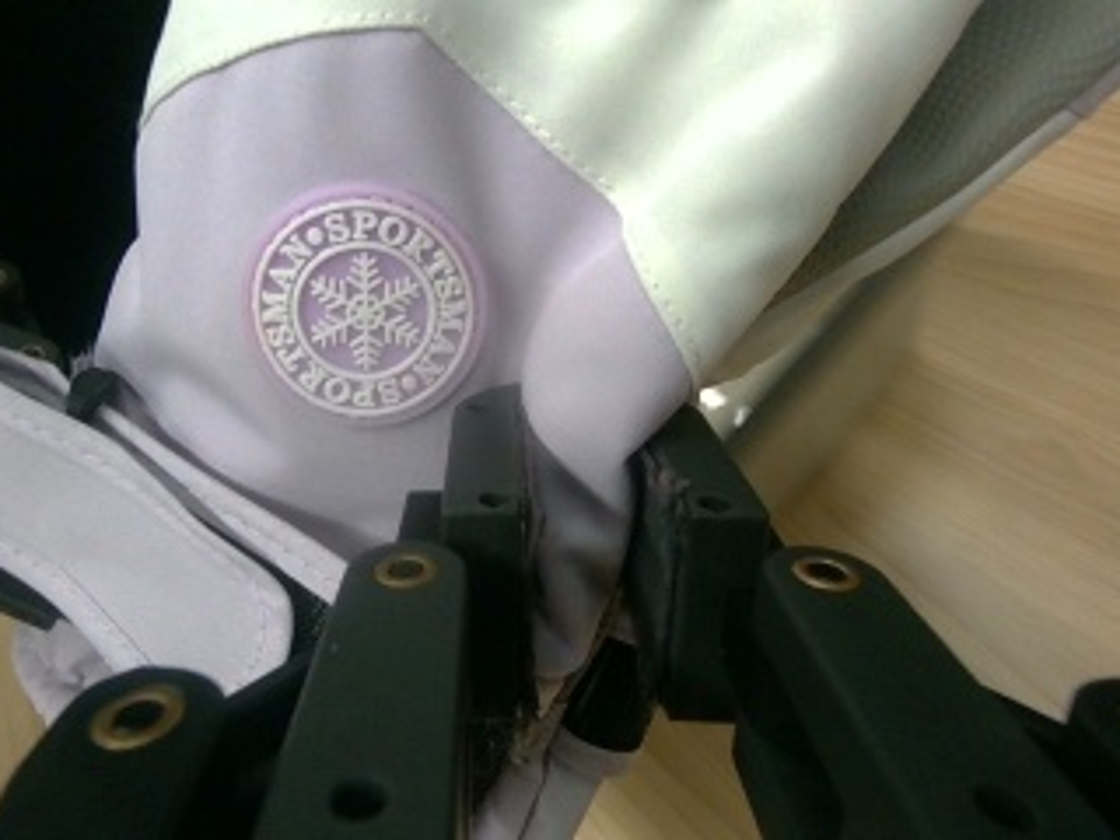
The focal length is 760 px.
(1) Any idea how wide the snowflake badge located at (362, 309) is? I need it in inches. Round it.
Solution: Looks like 1 inch.
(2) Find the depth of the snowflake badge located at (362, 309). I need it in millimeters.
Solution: Its depth is about 92 millimeters.
